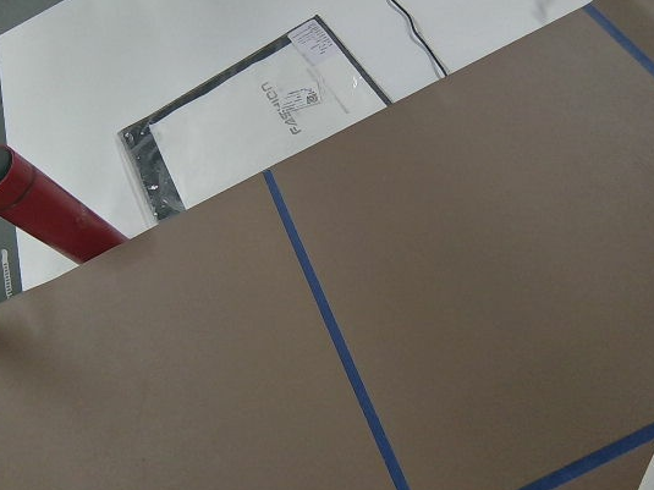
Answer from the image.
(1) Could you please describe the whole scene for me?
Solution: A brown surface marked with strips of blue tape fills most of the view. Beyond its edge there is a white surface with a clear and dark plastic package holding something white, along with a thin dark cable. A red cylindrical object, open at one end, is at the left side.
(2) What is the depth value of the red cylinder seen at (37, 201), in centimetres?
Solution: About 59.6 cm.
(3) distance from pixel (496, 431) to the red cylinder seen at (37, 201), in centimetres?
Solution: That's roughly 50.0 cm.
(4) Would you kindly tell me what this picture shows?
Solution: It shows a brown surface with blue tape lines, next to a white area with a labelled plastic package, a dark cable and a red tube.
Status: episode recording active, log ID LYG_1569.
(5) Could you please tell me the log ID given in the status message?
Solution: It is LYG_1569.
